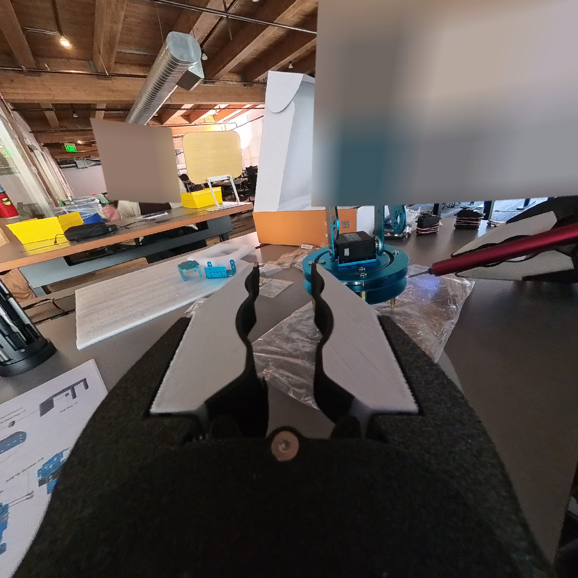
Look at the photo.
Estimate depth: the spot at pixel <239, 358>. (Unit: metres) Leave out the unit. 0.08
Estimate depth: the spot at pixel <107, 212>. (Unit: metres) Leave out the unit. 1.73
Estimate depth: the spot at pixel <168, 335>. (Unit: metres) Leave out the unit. 0.08
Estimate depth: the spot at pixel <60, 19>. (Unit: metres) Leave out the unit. 3.82
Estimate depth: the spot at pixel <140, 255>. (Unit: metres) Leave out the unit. 1.22
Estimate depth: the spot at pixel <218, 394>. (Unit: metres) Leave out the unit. 0.07
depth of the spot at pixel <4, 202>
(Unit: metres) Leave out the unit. 1.80
